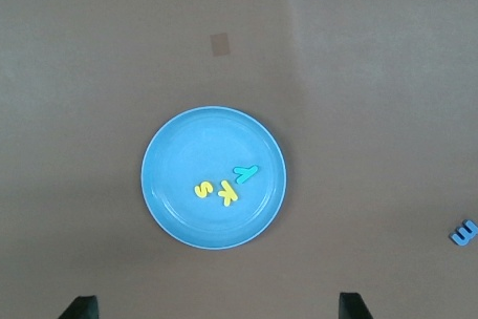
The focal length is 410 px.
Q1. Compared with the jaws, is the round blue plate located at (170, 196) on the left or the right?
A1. Left.

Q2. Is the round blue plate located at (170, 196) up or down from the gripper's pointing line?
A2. Down.

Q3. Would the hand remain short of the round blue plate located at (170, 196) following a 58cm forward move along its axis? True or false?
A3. False.

